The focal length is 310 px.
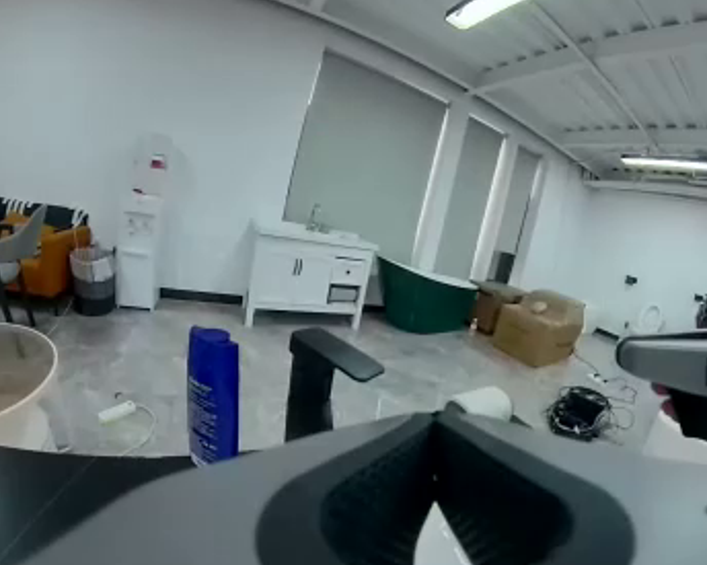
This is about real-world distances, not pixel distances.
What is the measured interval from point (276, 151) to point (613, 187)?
4.72 meters

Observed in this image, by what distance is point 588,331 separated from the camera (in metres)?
3.71

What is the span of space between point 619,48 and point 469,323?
2890 mm

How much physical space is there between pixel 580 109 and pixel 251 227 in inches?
143.43

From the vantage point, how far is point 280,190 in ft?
8.87

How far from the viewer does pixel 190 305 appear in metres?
2.57

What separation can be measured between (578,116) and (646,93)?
996 millimetres

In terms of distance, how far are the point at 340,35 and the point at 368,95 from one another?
0.63m

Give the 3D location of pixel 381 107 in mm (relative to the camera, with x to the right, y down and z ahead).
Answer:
(217, -1732, 2823)

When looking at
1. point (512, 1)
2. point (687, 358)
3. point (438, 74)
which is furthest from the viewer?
point (438, 74)

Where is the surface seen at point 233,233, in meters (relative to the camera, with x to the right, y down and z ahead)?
(-1.034, -0.410, 2.655)

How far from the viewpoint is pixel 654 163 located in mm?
2301

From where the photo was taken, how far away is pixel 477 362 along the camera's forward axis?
243.8 centimetres

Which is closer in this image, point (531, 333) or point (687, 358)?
point (687, 358)

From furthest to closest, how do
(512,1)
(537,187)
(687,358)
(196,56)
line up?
1. (537,187)
2. (196,56)
3. (512,1)
4. (687,358)

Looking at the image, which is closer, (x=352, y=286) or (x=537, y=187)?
(x=352, y=286)

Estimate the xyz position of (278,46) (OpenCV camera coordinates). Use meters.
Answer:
(-0.735, -1.991, 2.303)

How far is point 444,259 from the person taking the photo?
3.57 metres

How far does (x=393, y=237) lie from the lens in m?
3.30

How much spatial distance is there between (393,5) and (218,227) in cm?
233.6

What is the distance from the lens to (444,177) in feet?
10.49

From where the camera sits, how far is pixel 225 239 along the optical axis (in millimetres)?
2644
